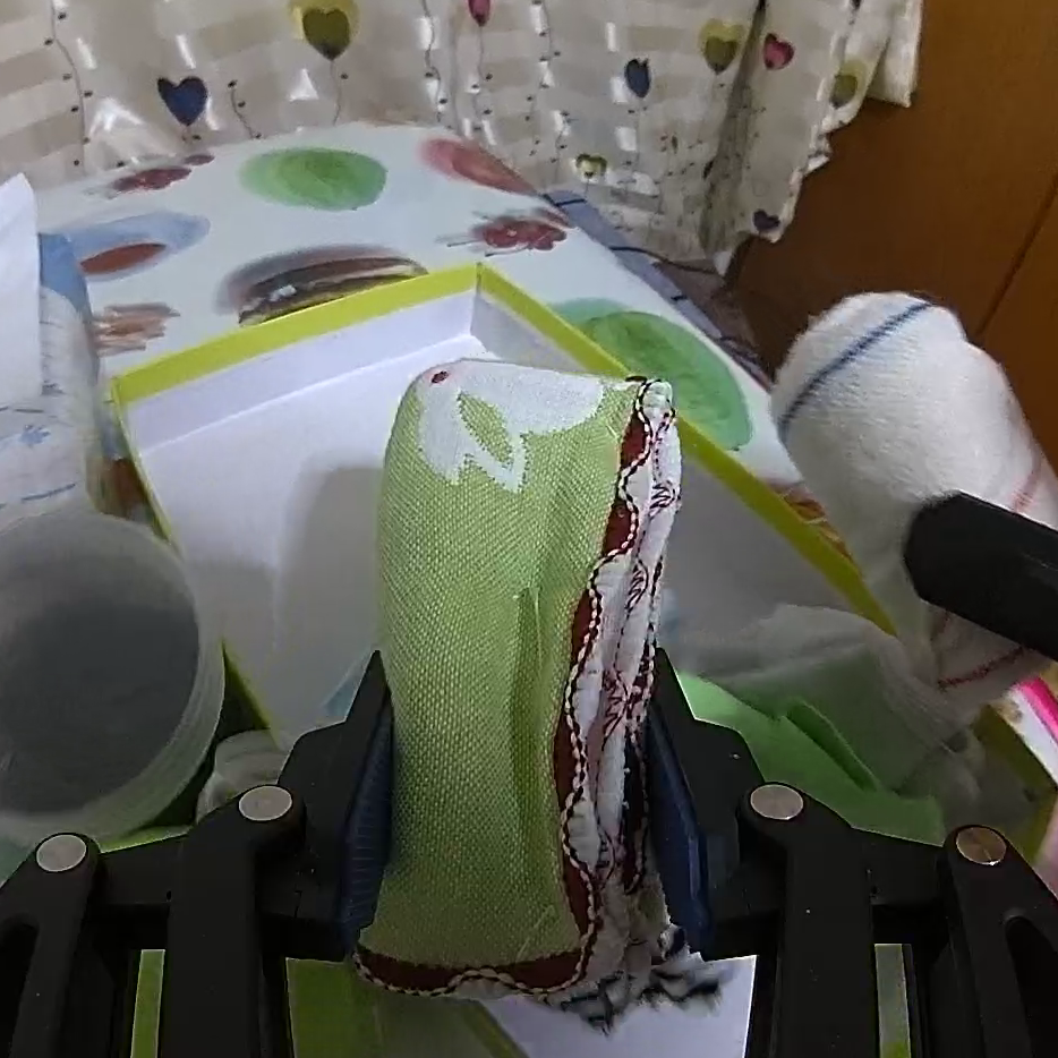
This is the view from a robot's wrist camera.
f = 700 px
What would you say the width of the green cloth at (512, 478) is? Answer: 3.9 centimeters
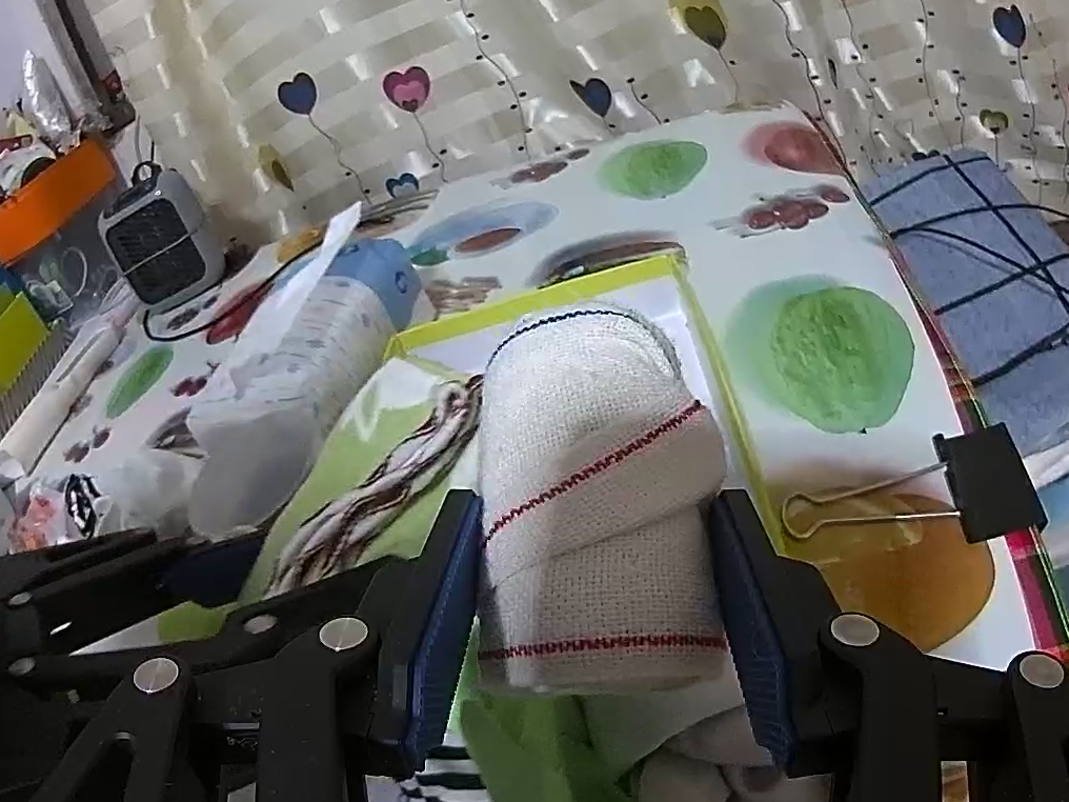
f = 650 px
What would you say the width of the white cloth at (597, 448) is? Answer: 3.9 centimeters
